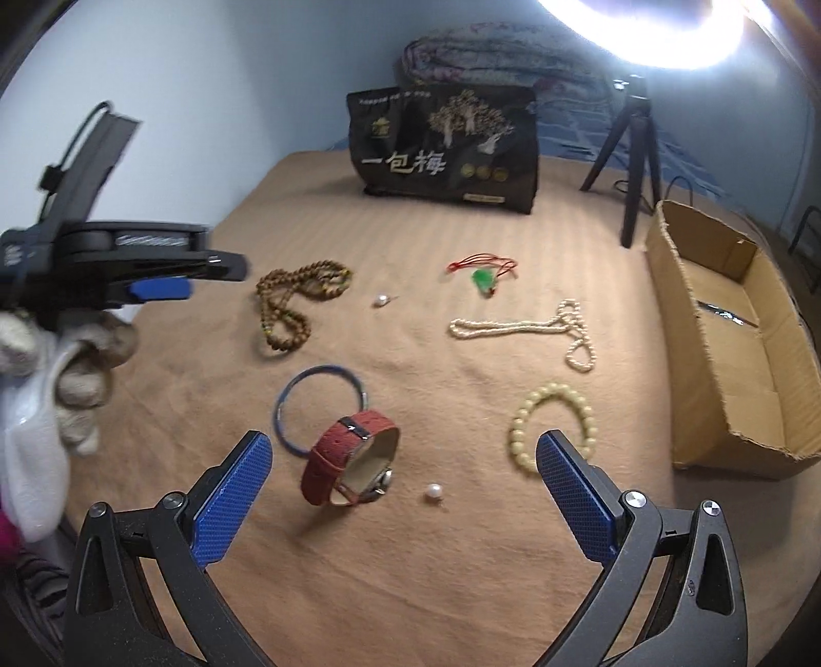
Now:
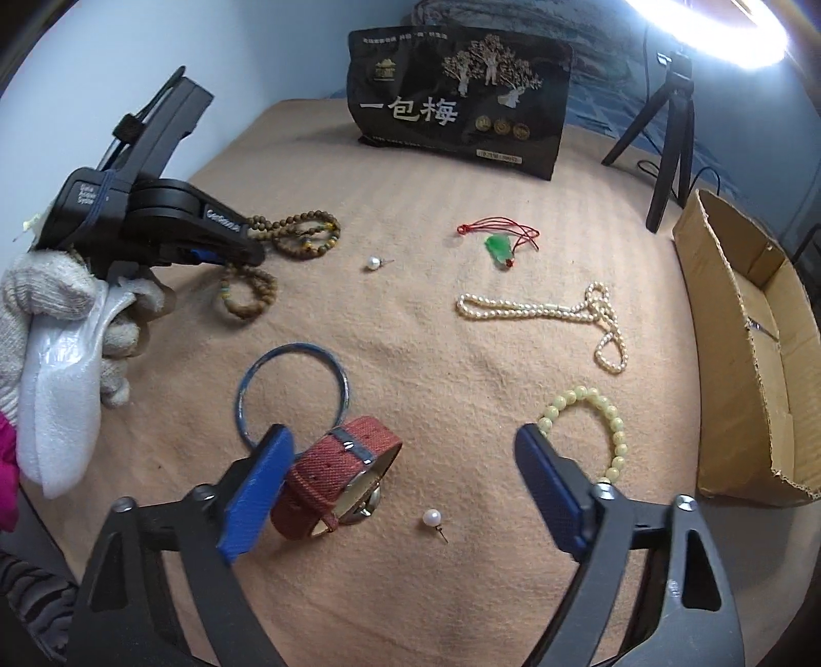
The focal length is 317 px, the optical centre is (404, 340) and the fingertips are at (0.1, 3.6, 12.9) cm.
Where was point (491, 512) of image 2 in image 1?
[482, 485]
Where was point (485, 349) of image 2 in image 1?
[472, 360]
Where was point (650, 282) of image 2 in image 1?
[619, 292]
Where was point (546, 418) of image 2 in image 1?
[523, 410]
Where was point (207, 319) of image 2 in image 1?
[247, 352]
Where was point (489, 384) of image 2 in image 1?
[476, 387]
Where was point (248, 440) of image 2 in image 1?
[286, 441]
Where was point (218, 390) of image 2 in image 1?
[259, 405]
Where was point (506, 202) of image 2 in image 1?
[489, 239]
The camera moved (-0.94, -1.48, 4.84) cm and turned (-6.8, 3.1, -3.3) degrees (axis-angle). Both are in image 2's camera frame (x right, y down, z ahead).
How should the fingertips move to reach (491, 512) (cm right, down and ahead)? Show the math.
In image 1: (482, 485)
Lens distortion: too large to triangulate
Depth by eye ≈ 12.8 cm
Right of the camera ≈ 4.1 cm
Down from the camera ≈ 8.0 cm
Offset = (right, down, depth) - fingertips = (4.1, 8.0, 12.8) - (0.1, 3.6, 12.9) = (4.0, 4.4, -0.1) cm
Is that point where the fingertips would close? no
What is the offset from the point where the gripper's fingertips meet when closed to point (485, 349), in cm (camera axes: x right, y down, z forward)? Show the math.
In image 1: (472, 360)
Lens distortion: small
Corrected for the turn = (472, 360) rotated by (6.8, -3.1, 3.3) degrees = (454, 326)
Parallax in x = 454 - 485 = -31 px
Pixels from centre = 454 - 404 = 50 px
Depth = (focal length * move right - pixels from centre * move ahead) / parallax = (317 * (-0.94) - 50 * 4.84) / (-31) = (-297.98 - 242) / (-31) = -539.98 / (-31) = 17.4 cm
Right of the camera ≈ 4.6 cm
Down from the camera ≈ 0.5 cm
Offset = (right, down, depth) - fingertips = (4.6, 0.5, 17.4) - (0.1, 3.6, 12.9) = (4.5, -3.1, 4.5) cm
Is that point where the fingertips would close? no
